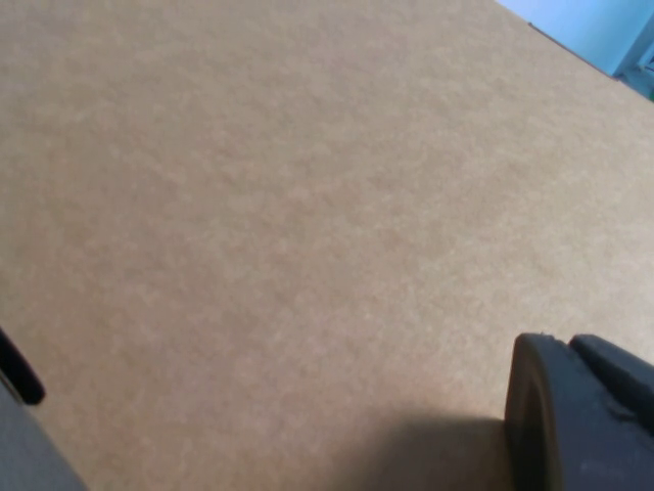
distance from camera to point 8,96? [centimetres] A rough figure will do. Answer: 14 centimetres
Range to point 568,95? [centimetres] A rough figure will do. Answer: 24 centimetres
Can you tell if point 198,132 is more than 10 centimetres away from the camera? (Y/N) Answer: Y
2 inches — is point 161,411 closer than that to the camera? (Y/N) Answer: N
